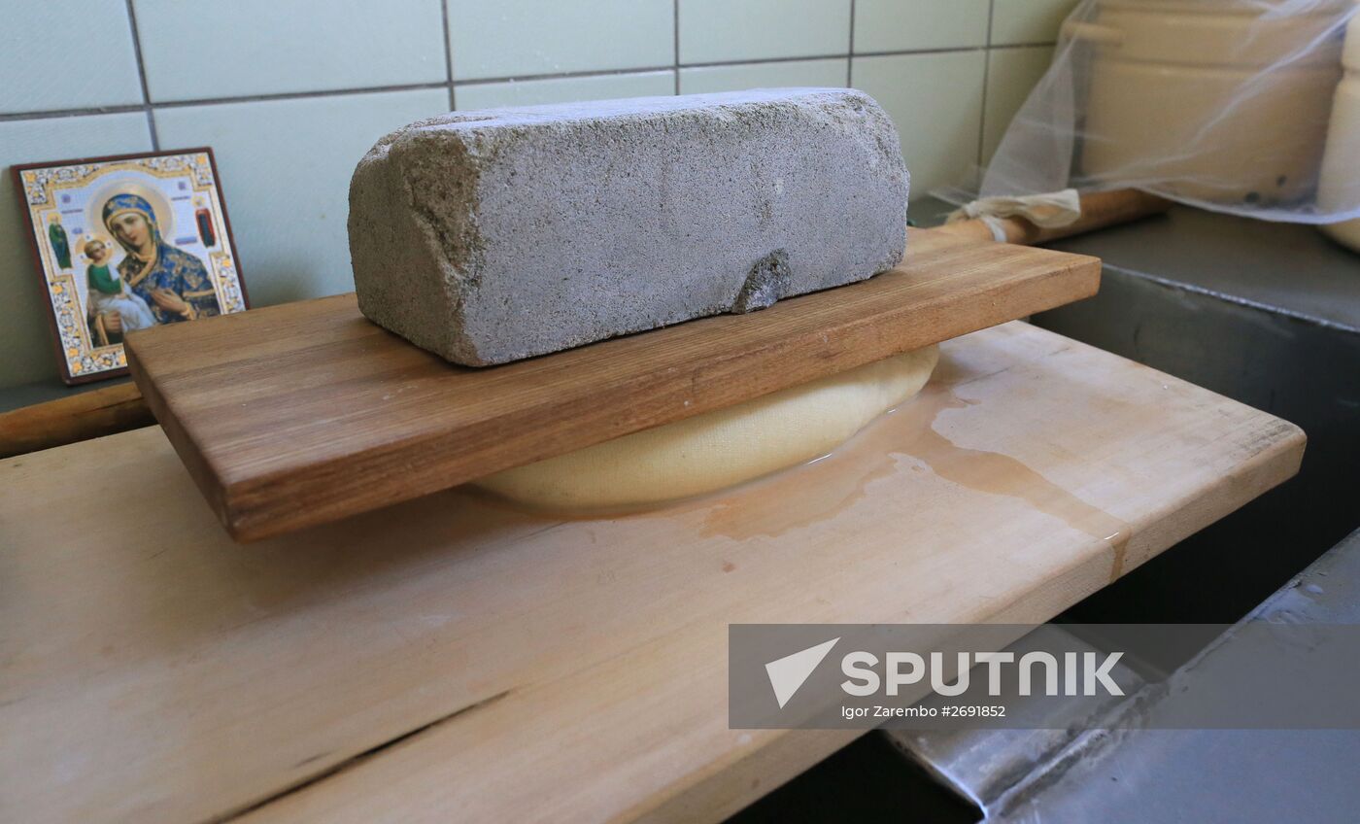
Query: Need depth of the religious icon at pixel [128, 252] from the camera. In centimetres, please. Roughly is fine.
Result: 70 centimetres
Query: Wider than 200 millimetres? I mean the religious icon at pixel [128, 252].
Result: No
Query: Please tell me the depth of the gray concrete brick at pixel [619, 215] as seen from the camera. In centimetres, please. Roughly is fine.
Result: 55 centimetres
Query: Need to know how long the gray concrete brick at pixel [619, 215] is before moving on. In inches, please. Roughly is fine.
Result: 10 inches
